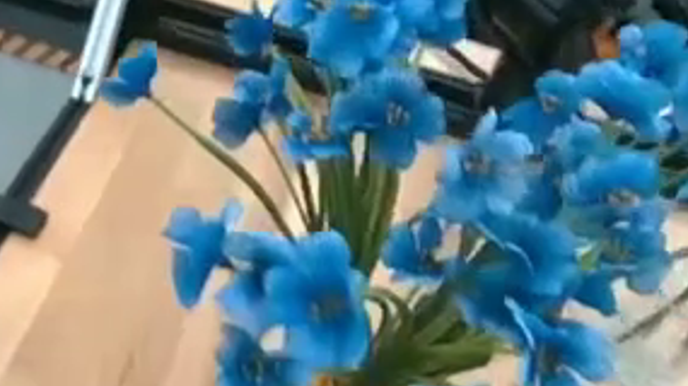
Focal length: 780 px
Q: What distance separates point (71, 71) from the camera, in millimetres? Just the number.
A: 2021
Q: How far off is point (423, 218) from whoever took this picture, in millimetres? Just the number.
A: 267
Q: Please tell me the depth of point (13, 30) as seen from the camera. [millimetres] Just the number.
A: 2088
Q: What depth would a depth sensor at the camera report for point (54, 133), in millimetres? Just the number.
A: 611
Q: Tell me the distance from the viewpoint to point (184, 341). [millimetres] Just the number.
A: 499
Q: What distance is there between point (54, 133) and point (71, 71), in millimetres? Just the number.
A: 1517
